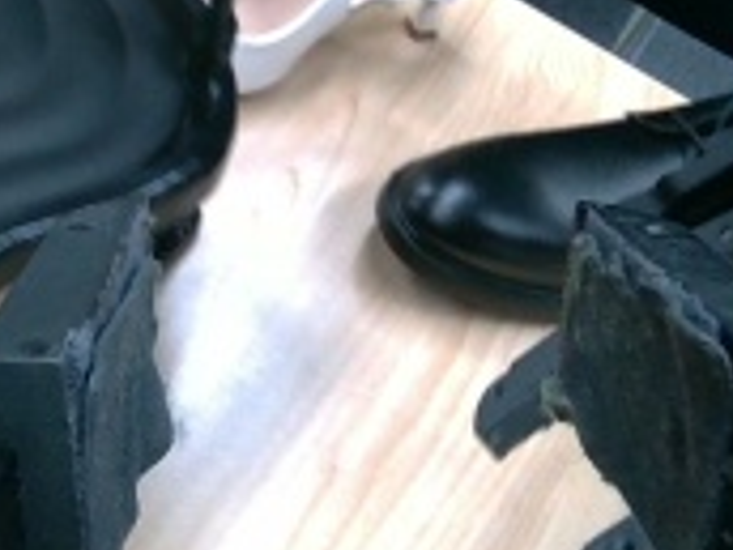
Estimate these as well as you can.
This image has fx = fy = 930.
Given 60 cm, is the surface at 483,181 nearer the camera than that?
yes
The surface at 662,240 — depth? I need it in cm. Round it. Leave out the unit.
10
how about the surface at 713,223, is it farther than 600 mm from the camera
no
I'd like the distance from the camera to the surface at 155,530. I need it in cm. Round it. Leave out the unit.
34
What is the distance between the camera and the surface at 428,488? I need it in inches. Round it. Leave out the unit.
15
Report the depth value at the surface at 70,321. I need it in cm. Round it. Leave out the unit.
8
